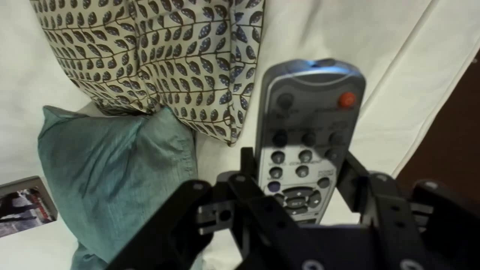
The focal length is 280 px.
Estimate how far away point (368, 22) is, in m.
0.293
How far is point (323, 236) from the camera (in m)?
0.091
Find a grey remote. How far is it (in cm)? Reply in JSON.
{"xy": [312, 89], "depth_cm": 12.1}
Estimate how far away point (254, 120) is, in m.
0.371
